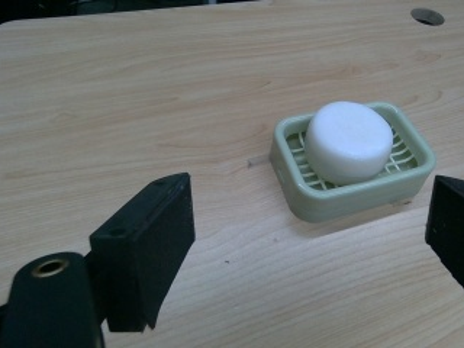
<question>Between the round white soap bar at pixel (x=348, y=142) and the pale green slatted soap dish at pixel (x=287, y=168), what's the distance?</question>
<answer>4.9 cm</answer>
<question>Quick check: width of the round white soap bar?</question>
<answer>6.4 cm</answer>
